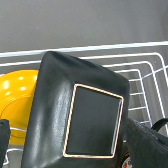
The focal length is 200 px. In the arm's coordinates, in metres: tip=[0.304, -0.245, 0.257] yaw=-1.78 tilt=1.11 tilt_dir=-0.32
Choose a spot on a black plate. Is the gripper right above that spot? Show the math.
Black plate: at (73, 117)
Spot straight below the gripper: (47, 133)
Error right in the picture: about 0.036 m
Error up in the picture: about 0.021 m
Picture right, in the arm's axes = (cos(yaw), sin(yaw)) = (cos(-1.78), sin(-1.78)) = (-0.208, -0.978)
Picture up, in the arm's axes = (-sin(yaw), cos(yaw)) = (0.978, -0.208)
Move = error right * picture right + error up * picture up = 0.036 * (-0.208, -0.978) + 0.021 * (0.978, -0.208) = (0.013, -0.040) m
Target = tip + move = (0.304, -0.245) + (0.013, -0.040) = (0.317, -0.285) m
Length of the move = sqrt(0.013^2 + (-0.040)^2) = 0.042 m
Lined up (within 0.02 m)? 0.042 >= 0.02, so no
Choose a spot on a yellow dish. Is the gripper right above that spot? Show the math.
Yellow dish: at (9, 103)
Spot straight below the gripper: (47, 133)
Error right in the picture: about -0.052 m
Error up in the picture: about 0.041 m
Picture right, in the arm's axes = (cos(yaw), sin(yaw)) = (cos(-1.78), sin(-1.78)) = (-0.208, -0.978)
Picture up, in the arm's axes = (-sin(yaw), cos(yaw)) = (0.978, -0.208)
Move = error right * picture right + error up * picture up = -0.052 * (-0.208, -0.978) + 0.041 * (0.978, -0.208) = (0.051, 0.042) m
Target = tip + move = (0.304, -0.245) + (0.051, 0.042) = (0.355, -0.203) m
Length of the move = sqrt(0.051^2 + 0.042^2) = 0.066 m
Lined up (within 0.02 m)? 0.066 >= 0.02, so no
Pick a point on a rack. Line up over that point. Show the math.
Rack: at (132, 46)
Spot straight below the gripper: (47, 133)
Error right in the picture: about 0.136 m
Error up in the picture: about 0.141 m
Picture right, in the arm's axes = (cos(yaw), sin(yaw)) = (cos(-1.78), sin(-1.78)) = (-0.208, -0.978)
Picture up, in the arm's axes = (-sin(yaw), cos(yaw)) = (0.978, -0.208)
Move = error right * picture right + error up * picture up = 0.136 * (-0.208, -0.978) + 0.141 * (0.978, -0.208) = (0.110, -0.162) m
Target = tip + move = (0.304, -0.245) + (0.110, -0.162) = (0.414, -0.407) m
Length of the move = sqrt(0.110^2 + (-0.162)^2) = 0.196 m
Already lined up (within 0.02 m)? 0.196 >= 0.02, so no
